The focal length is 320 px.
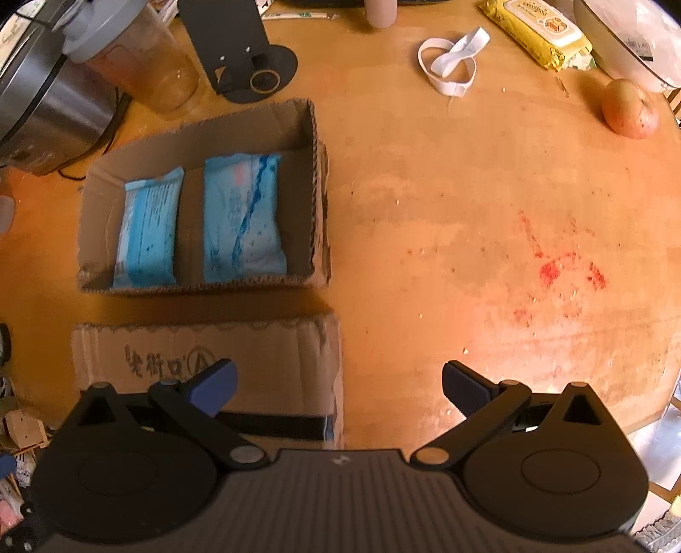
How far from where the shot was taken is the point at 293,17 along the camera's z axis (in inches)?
10.99

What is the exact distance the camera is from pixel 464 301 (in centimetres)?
24.9

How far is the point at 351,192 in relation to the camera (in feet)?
0.866

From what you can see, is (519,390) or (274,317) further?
(274,317)

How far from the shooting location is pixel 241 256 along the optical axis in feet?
0.812

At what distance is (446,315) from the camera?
250 mm

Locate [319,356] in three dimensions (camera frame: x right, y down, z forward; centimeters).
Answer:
(-1.1, 3.9, 17.3)

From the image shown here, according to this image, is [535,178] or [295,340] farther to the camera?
[535,178]

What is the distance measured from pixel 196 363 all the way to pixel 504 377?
0.801ft

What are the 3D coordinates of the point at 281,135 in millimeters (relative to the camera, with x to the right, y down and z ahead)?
(-49, -127, 240)

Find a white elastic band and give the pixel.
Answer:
[450,64]

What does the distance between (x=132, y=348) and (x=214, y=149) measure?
0.181 m

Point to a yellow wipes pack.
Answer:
[538,31]

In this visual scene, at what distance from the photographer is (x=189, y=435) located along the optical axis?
6.3cm

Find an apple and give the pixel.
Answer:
(629, 108)

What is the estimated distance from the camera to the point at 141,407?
74 mm

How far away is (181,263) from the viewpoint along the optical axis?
0.898ft

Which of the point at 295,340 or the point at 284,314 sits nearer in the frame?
the point at 295,340

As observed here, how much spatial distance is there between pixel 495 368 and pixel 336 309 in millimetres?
148

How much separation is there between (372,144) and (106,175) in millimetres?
267
